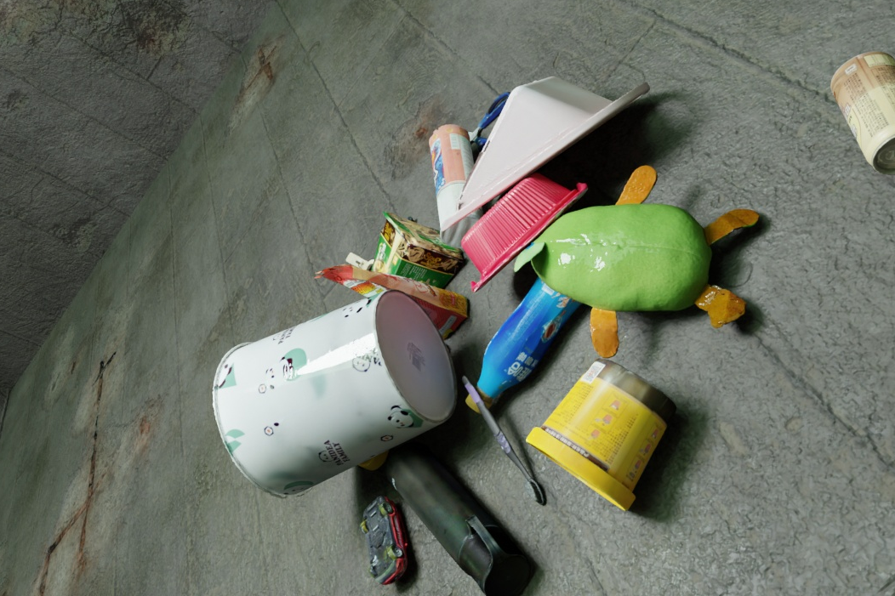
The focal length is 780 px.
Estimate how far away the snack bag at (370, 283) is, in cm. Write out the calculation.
Opposite edges: (332, 266), (460, 326)
Real span ≈ 20.1 cm
Apparent span = √((460 − 332)² + (326 − 266)²) = 141 px
Distance from the camera = focal length × real span / apparent span = 780 × 20.1 / 141 = 111.2 cm
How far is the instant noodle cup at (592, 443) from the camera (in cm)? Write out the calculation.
Opposite edges: (531, 429), (634, 500)
Real span ≈ 12.6 cm
Apparent span = √((634 − 531)² + (500 − 429)²) = 125 px
Distance from the camera = focal length × real span / apparent span = 780 × 12.6 / 125 = 78.6 cm
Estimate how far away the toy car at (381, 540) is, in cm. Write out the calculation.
Opposite edges: (376, 497), (393, 583)
Real span ≈ 11.3 cm
Apparent span = √((393 − 376)² + (583 − 497)²) = 88 px
Distance from the camera = focal length × real span / apparent span = 780 × 11.3 / 88 = 100.2 cm
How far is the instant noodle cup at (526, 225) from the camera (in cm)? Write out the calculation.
Opposite edges: (471, 289), (586, 184)
Real span ≈ 19.9 cm
Apparent span = √((586 − 471)² + (289 − 184)²) = 156 px
Distance from the camera = focal length × real span / apparent span = 780 × 19.9 / 156 = 99.5 cm
